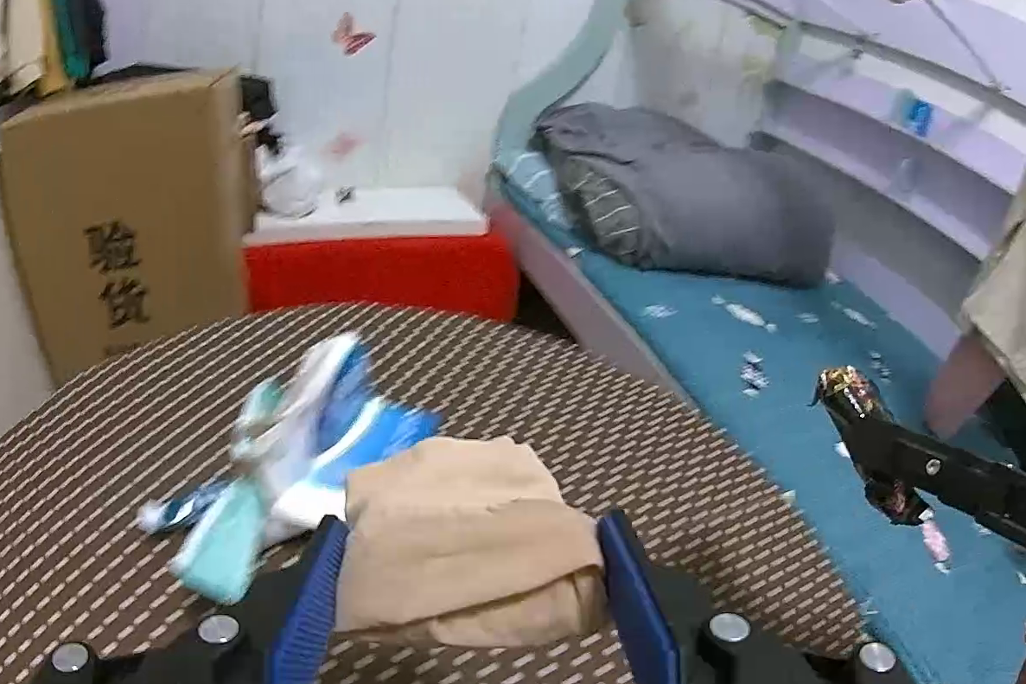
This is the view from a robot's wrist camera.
Operator: Which side edge of the frame is the cardboard box @ (127, 188) closest to: left or right?
Robot: Left.
Operator: After exchanging the two side halves of this picture, would the right half contain the part of the cardboard box @ (127, 188)?
Robot: Yes.
